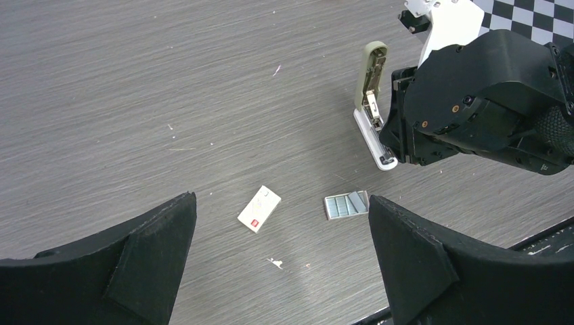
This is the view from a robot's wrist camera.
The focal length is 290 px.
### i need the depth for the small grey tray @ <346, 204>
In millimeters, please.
393 millimeters

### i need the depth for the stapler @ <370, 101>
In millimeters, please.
406 millimeters

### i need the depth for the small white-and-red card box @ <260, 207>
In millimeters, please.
377 millimeters

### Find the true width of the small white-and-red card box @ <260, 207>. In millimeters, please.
31 millimeters

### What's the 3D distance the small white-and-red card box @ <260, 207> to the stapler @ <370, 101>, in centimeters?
20.9 centimeters

